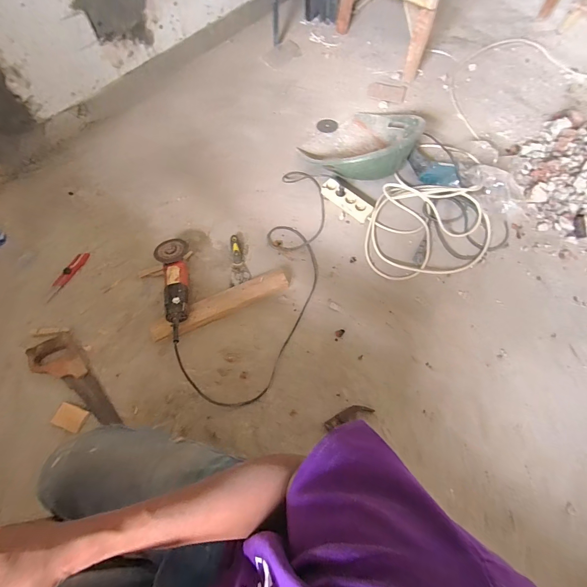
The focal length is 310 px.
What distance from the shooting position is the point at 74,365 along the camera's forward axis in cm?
84.5

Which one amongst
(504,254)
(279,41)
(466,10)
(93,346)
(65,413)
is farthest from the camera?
(466,10)

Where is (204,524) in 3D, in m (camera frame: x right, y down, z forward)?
(-0.096, 0.249, 0.349)

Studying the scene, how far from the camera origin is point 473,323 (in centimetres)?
94.4

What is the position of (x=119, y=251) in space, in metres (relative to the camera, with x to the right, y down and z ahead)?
(-0.569, -0.139, 1.019)

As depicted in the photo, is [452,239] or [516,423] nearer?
[516,423]

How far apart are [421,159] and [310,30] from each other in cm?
104.5

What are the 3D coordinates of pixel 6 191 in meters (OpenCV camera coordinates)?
(-1.003, -0.362, 1.085)

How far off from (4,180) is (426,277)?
4.924 feet

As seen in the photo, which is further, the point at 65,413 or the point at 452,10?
the point at 452,10

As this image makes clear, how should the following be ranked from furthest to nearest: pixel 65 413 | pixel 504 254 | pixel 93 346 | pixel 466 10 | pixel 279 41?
1. pixel 466 10
2. pixel 279 41
3. pixel 504 254
4. pixel 93 346
5. pixel 65 413

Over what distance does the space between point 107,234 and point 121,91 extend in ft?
2.11

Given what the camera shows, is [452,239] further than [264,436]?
Yes

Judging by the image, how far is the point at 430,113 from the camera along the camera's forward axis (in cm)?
131.1

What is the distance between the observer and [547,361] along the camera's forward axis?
90.4 cm

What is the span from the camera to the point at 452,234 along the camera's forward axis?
107.4cm

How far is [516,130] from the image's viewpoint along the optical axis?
1295 mm

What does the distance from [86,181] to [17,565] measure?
1.17 meters

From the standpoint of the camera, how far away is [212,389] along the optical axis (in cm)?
84.3

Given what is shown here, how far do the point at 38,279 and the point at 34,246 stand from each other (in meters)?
0.13

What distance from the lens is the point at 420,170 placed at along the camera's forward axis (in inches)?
44.08

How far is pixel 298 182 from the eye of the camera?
1122mm

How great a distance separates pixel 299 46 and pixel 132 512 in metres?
1.86
